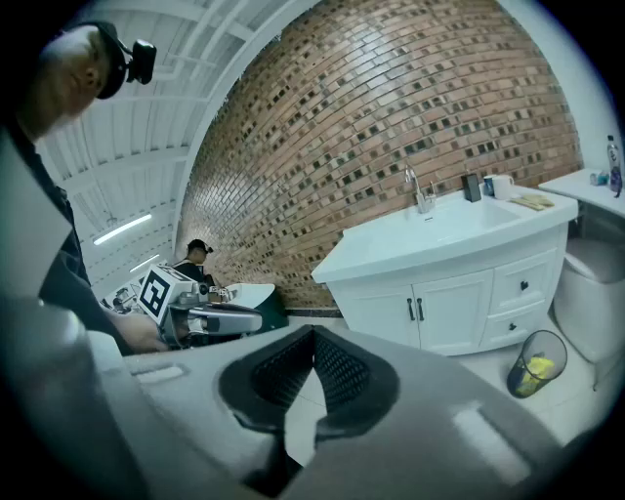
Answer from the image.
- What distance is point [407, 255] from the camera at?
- Roughly 39.6 cm
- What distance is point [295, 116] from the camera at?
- Roughly 79.2 cm
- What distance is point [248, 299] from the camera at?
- Roughly 158.9 cm
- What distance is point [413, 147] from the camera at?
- Roughly 59.8 cm
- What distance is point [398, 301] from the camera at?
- Roughly 51.4 cm
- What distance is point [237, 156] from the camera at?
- Roughly 115.2 cm
